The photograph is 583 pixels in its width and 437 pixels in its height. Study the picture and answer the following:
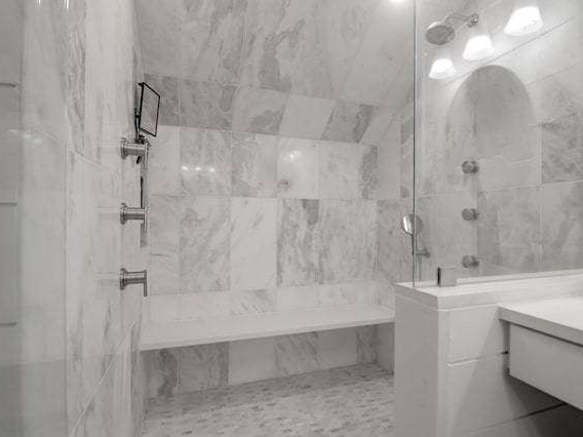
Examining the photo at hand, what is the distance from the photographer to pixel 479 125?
1.10 metres

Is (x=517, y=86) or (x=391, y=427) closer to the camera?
(x=517, y=86)

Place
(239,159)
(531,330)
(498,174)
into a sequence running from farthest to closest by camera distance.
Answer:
(239,159) > (498,174) > (531,330)

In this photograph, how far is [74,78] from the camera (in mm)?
672

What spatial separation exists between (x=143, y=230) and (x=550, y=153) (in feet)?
6.51

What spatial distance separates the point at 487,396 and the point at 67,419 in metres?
1.01

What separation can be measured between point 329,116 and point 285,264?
112 centimetres

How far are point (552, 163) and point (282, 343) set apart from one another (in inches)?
75.9

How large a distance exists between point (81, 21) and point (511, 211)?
1.44 meters

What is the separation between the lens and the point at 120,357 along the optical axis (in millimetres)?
1145

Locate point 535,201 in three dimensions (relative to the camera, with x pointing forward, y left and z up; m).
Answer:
(1.12, -0.94, 0.06)

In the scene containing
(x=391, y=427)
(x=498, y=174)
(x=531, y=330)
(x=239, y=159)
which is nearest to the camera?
(x=531, y=330)

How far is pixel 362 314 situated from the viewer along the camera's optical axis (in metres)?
2.17

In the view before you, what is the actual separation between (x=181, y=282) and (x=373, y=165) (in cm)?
169

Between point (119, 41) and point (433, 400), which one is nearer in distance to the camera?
point (433, 400)

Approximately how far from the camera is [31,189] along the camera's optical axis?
0.40m

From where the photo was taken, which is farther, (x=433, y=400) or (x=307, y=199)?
(x=307, y=199)

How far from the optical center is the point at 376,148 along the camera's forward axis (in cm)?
246

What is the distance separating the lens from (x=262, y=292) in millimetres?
2212

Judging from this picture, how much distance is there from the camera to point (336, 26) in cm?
173

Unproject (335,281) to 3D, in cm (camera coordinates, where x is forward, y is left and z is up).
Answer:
(237, -35, -50)

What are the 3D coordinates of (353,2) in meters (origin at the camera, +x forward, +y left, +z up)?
(1.65, -0.34, 1.18)

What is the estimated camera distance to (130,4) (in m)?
1.40
